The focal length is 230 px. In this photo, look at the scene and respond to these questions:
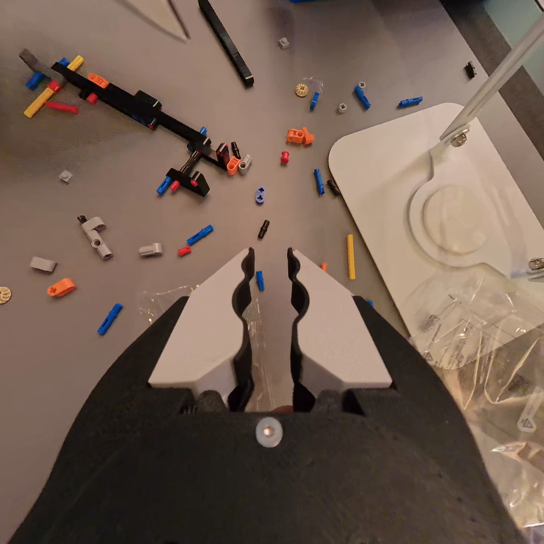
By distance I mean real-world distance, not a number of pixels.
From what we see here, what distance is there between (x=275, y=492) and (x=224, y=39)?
0.32 metres

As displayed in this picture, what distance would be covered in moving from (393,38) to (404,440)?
362mm

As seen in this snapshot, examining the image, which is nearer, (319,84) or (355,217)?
(355,217)

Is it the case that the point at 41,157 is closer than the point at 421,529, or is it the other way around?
the point at 421,529

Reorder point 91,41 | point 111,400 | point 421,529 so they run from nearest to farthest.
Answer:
point 421,529 < point 111,400 < point 91,41

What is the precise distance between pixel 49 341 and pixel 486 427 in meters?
0.35

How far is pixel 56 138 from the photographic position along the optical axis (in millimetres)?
198

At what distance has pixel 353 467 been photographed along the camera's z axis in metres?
0.04

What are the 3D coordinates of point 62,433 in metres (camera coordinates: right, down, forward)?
(-0.148, 0.114, 0.163)

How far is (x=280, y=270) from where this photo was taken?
197 millimetres

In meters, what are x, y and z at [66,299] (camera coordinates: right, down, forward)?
(-0.158, 0.021, 0.178)

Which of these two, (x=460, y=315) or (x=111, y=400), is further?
(x=460, y=315)

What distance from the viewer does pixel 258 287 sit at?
0.628 feet

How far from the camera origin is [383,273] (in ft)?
0.66

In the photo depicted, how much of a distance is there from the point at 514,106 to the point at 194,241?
36.0 cm

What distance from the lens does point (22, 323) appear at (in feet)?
0.56

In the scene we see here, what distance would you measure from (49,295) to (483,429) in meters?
0.36

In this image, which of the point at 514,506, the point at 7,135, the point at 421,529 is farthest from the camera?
the point at 7,135

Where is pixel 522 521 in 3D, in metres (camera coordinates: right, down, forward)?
(0.189, 0.188, 0.172)

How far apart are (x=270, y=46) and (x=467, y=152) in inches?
8.77

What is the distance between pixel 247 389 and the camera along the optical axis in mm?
177

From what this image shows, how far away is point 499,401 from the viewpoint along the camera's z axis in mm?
188

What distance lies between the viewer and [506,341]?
197 millimetres
